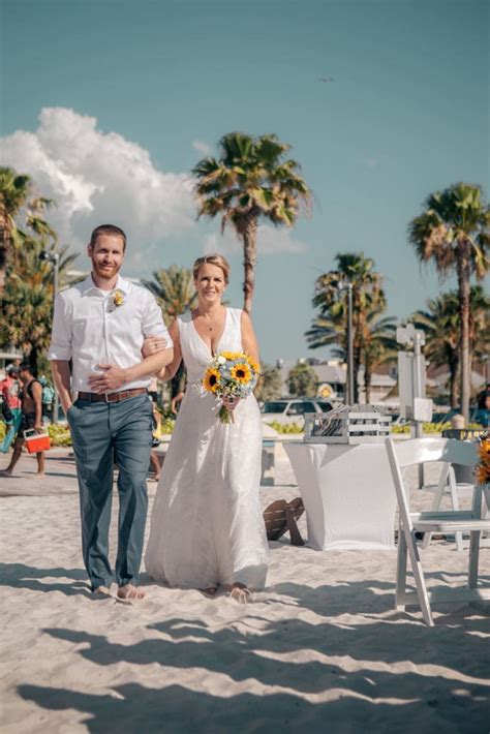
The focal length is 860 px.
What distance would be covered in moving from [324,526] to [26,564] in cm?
237

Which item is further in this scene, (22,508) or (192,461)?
(22,508)

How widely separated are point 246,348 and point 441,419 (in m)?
31.5

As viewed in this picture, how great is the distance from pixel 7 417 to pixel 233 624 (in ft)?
48.7

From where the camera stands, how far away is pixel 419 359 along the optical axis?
34.0 ft

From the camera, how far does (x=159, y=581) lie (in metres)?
5.84

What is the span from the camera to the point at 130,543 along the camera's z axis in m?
5.22

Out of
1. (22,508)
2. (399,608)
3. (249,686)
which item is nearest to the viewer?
(249,686)

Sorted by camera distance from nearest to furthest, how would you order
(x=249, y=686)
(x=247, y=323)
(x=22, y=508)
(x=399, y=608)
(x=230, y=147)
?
(x=249, y=686) < (x=399, y=608) < (x=247, y=323) < (x=22, y=508) < (x=230, y=147)

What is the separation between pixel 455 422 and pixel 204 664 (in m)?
6.87

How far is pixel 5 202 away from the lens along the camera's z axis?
32062mm

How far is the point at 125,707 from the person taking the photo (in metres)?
3.44

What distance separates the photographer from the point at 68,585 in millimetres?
5801

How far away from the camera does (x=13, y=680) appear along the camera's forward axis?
379cm

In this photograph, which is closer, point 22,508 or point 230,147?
point 22,508

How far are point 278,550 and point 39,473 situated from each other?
748 centimetres

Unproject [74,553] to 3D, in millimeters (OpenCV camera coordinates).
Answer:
(-1426, 1564, 7184)

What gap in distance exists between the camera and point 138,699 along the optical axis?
3.54 m

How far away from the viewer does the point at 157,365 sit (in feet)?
17.5

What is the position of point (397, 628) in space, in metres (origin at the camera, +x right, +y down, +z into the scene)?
(0.83, 1.42, 4.67)

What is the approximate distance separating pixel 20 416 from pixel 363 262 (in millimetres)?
37911

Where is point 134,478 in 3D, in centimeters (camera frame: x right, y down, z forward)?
(-67, 68, 525)

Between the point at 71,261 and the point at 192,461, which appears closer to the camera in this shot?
the point at 192,461
